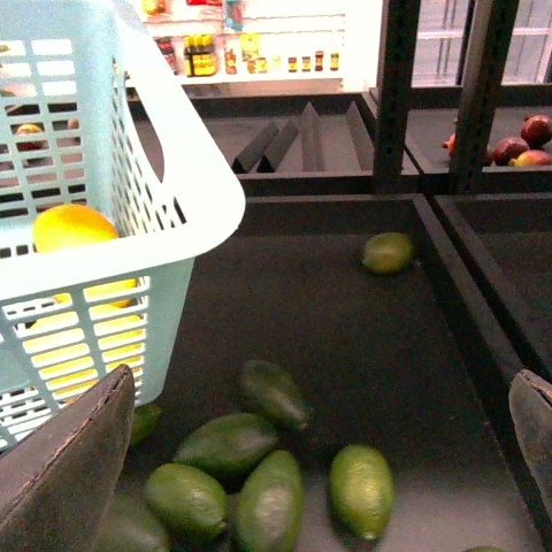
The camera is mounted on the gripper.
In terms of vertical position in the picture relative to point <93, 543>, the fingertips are further up.
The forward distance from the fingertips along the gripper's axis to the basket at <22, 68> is 302 mm.
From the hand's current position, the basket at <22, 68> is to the left.
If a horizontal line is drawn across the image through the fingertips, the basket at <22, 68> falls above it.
